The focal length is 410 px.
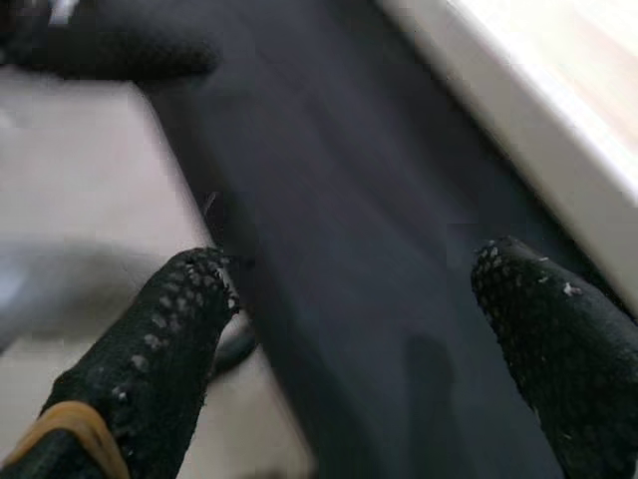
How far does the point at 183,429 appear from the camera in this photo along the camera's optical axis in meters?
0.070

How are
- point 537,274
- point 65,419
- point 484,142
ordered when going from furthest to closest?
point 484,142 > point 537,274 > point 65,419

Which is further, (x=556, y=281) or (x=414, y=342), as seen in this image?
(x=414, y=342)

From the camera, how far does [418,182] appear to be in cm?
17.8

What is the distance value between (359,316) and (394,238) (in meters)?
0.037

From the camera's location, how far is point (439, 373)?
0.405ft

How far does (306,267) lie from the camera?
0.160 m

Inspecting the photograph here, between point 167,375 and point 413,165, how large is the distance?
5.70 inches

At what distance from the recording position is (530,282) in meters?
0.079

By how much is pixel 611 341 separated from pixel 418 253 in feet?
0.336

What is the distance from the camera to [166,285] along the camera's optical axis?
0.076 meters

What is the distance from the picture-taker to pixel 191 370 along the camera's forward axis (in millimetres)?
74

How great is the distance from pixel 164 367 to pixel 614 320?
0.241 feet

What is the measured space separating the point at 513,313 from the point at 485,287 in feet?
0.036

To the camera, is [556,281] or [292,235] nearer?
[556,281]

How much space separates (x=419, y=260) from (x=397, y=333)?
0.032 m

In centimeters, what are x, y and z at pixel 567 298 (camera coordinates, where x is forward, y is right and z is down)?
(7.1, 4.4, 1.1)

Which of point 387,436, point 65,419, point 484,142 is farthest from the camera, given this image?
point 484,142

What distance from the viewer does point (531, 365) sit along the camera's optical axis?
0.075 metres

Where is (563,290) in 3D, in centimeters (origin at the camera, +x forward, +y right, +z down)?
(7.2, 4.4, 1.0)

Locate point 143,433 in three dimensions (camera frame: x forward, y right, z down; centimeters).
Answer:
(6.0, -2.7, 3.0)

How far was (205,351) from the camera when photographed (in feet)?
0.267

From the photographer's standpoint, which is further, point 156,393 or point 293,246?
point 293,246
